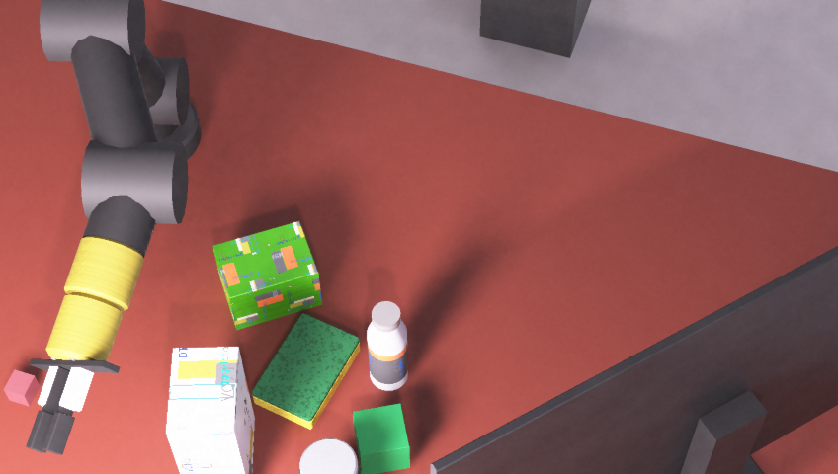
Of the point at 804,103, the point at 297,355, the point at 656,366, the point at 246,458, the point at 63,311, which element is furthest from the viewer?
the point at 804,103

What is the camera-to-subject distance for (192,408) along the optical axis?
139.7 cm

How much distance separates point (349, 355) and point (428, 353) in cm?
9.2

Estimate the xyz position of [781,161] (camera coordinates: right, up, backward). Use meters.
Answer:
(0.442, 0.092, -1.756)

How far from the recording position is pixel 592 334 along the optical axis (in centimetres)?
162.3

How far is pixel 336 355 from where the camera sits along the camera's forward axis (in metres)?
1.582

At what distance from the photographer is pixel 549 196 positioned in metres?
1.730

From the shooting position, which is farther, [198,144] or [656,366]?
[198,144]

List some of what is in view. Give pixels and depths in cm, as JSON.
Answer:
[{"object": "block", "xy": [22, 388], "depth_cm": 156.1}, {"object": "bottle", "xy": [387, 347], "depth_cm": 150.7}]

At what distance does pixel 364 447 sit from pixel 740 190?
57.6 cm

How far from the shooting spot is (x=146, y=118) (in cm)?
141.9

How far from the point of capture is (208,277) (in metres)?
1.669

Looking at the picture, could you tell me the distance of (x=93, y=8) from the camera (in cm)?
142.0

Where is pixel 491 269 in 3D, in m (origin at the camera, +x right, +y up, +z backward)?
(0.084, -0.037, -1.673)

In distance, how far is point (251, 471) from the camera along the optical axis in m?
1.524

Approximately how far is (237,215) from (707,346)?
743mm

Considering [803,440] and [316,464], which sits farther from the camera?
[803,440]

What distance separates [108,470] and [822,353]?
74.8 centimetres
